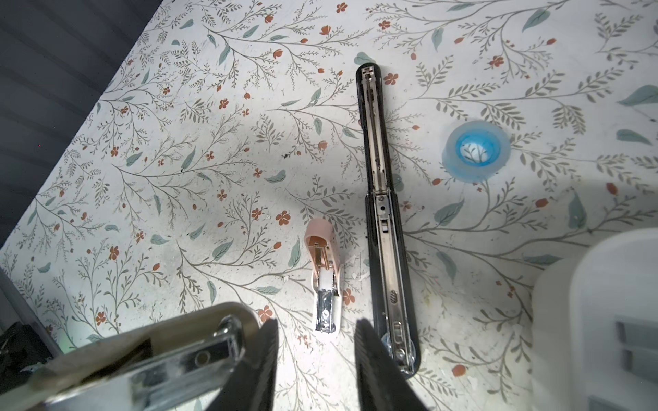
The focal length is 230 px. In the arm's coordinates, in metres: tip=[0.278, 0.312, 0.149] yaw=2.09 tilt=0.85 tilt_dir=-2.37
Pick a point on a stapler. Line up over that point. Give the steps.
Stapler: pixel (382, 213)
Going straight down, the gripper lands at: (354, 307)
Error right in the picture ≈ 0.033 m
Error up in the picture ≈ 0.077 m
Picture right, in the arm's axes = (cos(yaw), sin(yaw)) = (cos(2.09), sin(2.09)) = (-0.496, 0.868)
Picture up, in the arm's axes = (-sin(yaw), cos(yaw)) = (-0.868, -0.496)
Move = error right · picture right + error up · picture up = 0.033 · (-0.496, 0.868) + 0.077 · (-0.868, -0.496) = (-0.083, -0.010) m
New position = tip + move = (0.278, 0.312) + (-0.083, -0.010) = (0.195, 0.302) m
Distance to move = √((-0.083)² + (-0.010)²) = 0.084 m
Already lined up (within 0.02 m)? 0.084 ≥ 0.02, so no
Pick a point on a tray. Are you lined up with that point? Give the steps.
Tray: pixel (555, 320)
Going straight down, the gripper lands at: (354, 307)
Error right in the picture ≈ 0.131 m
Error up in the picture ≈ -0.003 m
Picture right, in the arm's axes = (cos(yaw), sin(yaw)) = (cos(2.09), sin(2.09)) = (-0.496, 0.868)
Picture up, in the arm's axes = (-sin(yaw), cos(yaw)) = (-0.868, -0.496)
Move = error right · picture right + error up · picture up = 0.131 · (-0.496, 0.868) + (-0.003) · (-0.868, -0.496) = (-0.062, 0.115) m
New position = tip + move = (0.278, 0.312) + (-0.062, 0.115) = (0.216, 0.427) m
Distance to move = √((-0.062)² + 0.115²) = 0.131 m
Lined up (within 0.02 m)? 0.131 ≥ 0.02, so no
